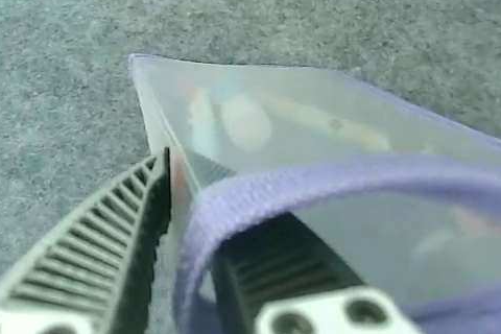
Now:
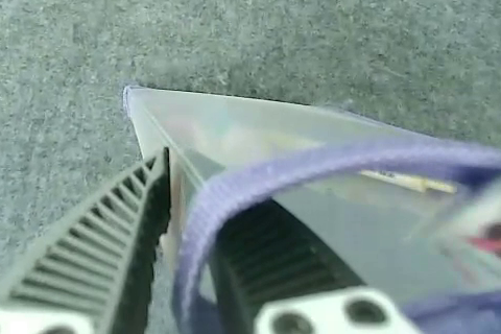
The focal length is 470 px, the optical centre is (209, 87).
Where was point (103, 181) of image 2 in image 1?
hidden
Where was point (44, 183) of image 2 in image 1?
hidden
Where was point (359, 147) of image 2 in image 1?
moved
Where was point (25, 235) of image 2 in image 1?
hidden
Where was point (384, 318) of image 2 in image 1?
on the gripper
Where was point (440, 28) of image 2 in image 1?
out of view
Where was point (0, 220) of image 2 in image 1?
hidden
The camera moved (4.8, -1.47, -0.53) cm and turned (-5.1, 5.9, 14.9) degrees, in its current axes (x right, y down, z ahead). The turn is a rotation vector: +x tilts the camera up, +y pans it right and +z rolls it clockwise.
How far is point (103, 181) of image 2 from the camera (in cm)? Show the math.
In image 1: hidden, so can't triangulate
Depth ≈ 28.3 cm
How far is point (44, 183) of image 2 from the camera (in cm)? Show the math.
In image 1: hidden, so can't triangulate
Depth ≈ 27.9 cm
